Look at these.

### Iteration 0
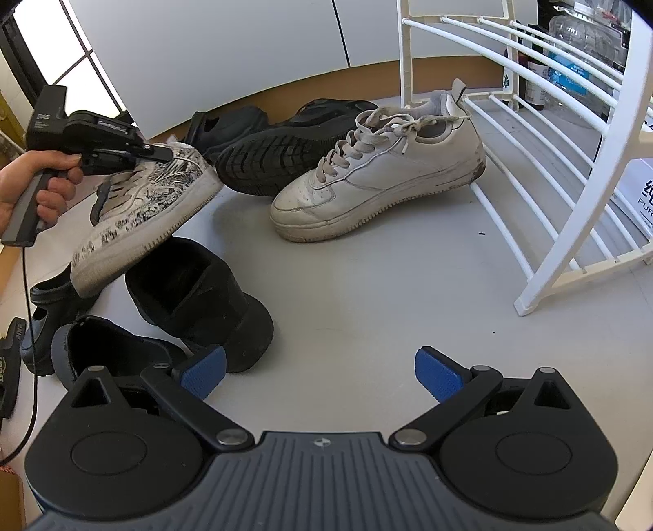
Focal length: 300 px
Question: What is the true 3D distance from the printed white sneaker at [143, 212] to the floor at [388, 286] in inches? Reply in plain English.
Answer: Roughly 10.8 inches in a straight line.


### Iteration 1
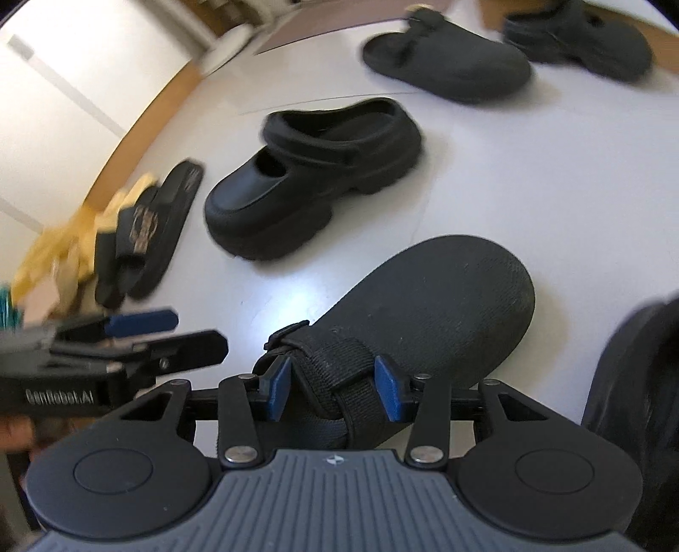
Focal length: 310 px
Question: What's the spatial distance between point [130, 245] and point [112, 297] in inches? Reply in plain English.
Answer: Around 5.0 inches, point to point.


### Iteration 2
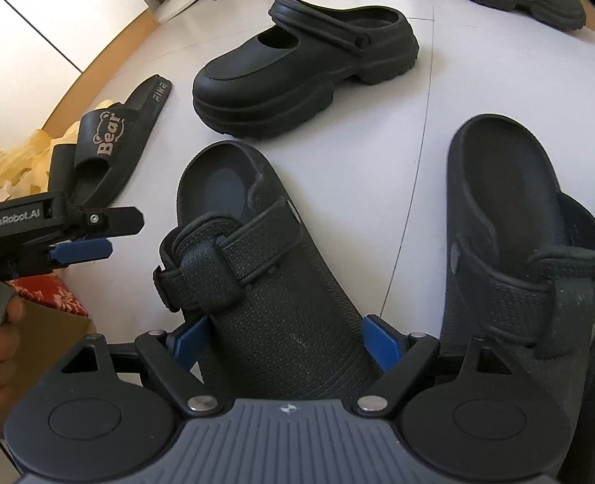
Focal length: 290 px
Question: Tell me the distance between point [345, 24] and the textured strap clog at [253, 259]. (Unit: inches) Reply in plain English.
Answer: 9.3 inches or so.

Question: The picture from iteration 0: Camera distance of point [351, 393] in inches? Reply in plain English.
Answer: Looks like 11.0 inches.

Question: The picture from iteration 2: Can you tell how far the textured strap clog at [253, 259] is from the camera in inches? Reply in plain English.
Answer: That's 4.9 inches.

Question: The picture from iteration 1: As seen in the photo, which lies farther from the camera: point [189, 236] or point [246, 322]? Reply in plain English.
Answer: The more distant is point [189, 236].

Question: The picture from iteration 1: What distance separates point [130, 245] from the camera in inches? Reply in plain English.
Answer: Roughly 16.7 inches from the viewpoint.

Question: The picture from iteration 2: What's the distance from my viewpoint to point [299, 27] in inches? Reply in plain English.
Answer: I'd say 8.3 inches.

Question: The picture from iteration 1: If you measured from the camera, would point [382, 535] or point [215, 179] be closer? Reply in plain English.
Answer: Point [382, 535] sits closer.

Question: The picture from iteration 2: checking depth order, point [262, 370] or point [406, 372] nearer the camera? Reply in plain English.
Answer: Point [406, 372] is closer to the camera.

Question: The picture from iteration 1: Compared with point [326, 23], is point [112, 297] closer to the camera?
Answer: yes

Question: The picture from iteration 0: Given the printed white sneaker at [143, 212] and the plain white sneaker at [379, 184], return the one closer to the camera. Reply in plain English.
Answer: Looks like the printed white sneaker.

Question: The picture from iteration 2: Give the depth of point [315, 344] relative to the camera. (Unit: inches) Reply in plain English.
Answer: I'd estimate 4.7 inches.

